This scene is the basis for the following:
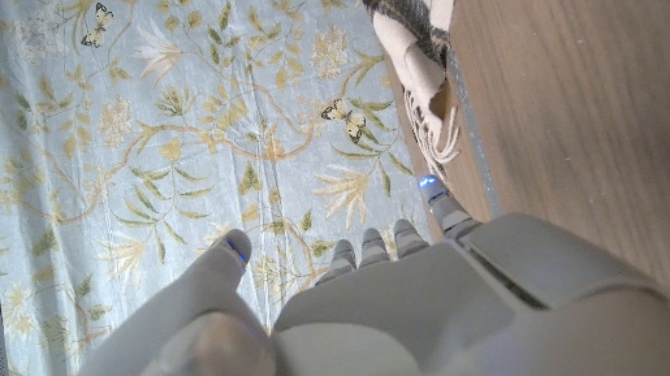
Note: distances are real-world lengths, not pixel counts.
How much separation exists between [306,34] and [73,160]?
50.5 cm

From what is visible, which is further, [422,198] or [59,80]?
[59,80]

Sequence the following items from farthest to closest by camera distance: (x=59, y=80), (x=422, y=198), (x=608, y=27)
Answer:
(x=59, y=80)
(x=422, y=198)
(x=608, y=27)

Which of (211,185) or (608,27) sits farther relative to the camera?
(211,185)

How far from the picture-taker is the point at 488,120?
0.222 m

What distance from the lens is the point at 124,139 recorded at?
0.565 metres

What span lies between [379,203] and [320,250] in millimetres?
130

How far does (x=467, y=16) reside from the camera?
215mm

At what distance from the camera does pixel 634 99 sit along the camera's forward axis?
11.1 cm

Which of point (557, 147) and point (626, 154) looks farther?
point (557, 147)

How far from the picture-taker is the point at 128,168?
559 millimetres

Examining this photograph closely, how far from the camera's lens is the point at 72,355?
533 millimetres

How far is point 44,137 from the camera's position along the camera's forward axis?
0.574 meters

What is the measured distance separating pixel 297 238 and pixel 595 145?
0.445 meters

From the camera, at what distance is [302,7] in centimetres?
55.7

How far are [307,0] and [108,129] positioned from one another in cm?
44.8

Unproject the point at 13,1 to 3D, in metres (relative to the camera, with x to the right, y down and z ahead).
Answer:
(-0.659, -0.350, 0.608)

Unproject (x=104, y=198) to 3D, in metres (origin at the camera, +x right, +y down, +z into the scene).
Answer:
(-0.442, 0.019, 0.558)

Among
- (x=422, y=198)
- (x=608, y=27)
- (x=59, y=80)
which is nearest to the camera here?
(x=608, y=27)

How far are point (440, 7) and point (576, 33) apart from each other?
136 mm

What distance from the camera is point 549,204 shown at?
174 mm

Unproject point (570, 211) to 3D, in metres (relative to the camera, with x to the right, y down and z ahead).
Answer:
(0.130, 0.012, 0.158)

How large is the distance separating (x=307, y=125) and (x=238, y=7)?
0.255 m
